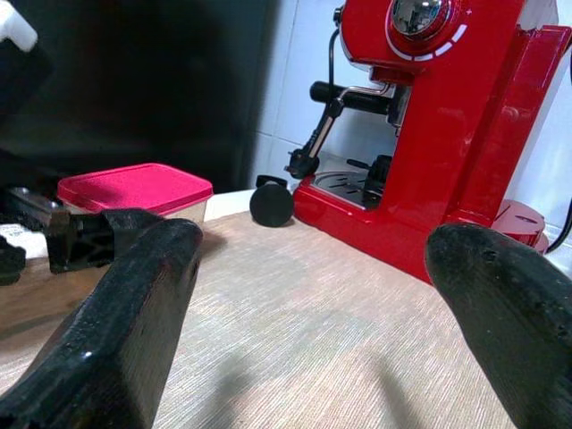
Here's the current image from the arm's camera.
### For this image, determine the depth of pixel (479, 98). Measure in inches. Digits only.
12.0

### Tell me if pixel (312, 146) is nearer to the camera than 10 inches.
No

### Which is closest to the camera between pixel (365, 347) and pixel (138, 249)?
pixel (138, 249)

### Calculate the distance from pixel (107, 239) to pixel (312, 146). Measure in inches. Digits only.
12.0

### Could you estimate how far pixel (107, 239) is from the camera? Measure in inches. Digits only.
6.9

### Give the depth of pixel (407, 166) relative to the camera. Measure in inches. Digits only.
13.7

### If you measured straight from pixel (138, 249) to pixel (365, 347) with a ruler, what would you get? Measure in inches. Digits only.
7.8

